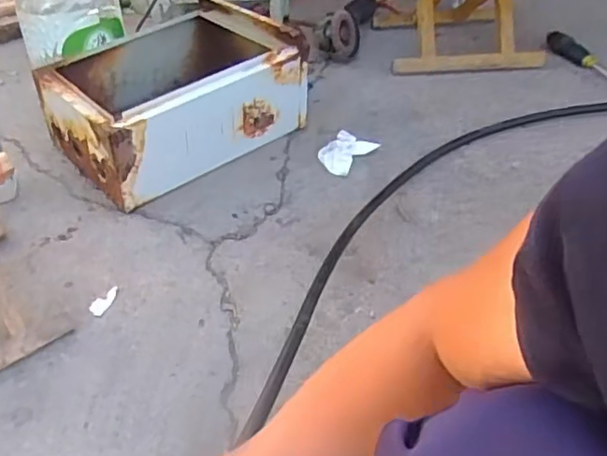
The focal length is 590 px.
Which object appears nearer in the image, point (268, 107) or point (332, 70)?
point (268, 107)

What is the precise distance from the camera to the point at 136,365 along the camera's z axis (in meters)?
0.729

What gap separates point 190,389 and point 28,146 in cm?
64.1

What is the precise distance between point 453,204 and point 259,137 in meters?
0.336

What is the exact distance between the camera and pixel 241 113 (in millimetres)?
1002

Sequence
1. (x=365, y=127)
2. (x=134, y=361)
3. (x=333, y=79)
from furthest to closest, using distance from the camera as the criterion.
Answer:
(x=333, y=79), (x=365, y=127), (x=134, y=361)

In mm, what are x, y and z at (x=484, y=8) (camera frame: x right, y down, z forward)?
(393, -487, 1403)

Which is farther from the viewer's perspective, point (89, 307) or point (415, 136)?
point (415, 136)

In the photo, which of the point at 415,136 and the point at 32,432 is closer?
the point at 32,432

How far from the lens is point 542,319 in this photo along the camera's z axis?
0.738ft

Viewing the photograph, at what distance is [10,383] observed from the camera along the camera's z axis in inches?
27.17

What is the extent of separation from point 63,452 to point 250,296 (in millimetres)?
313

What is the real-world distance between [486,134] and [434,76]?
22.2 cm

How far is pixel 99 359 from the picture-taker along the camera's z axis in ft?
2.398

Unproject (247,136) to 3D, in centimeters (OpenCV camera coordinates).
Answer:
(-10.0, -16.1, 103.0)

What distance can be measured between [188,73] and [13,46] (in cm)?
53.9

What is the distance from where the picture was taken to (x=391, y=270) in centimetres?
86.3

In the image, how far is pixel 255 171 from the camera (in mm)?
1026

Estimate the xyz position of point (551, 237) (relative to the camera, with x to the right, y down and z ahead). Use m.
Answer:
(0.083, 0.003, 0.221)

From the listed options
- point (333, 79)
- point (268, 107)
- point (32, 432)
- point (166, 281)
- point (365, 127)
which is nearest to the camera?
point (32, 432)

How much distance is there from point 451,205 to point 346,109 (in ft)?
1.092

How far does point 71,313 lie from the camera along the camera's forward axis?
0.769 metres

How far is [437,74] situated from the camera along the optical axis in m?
1.260
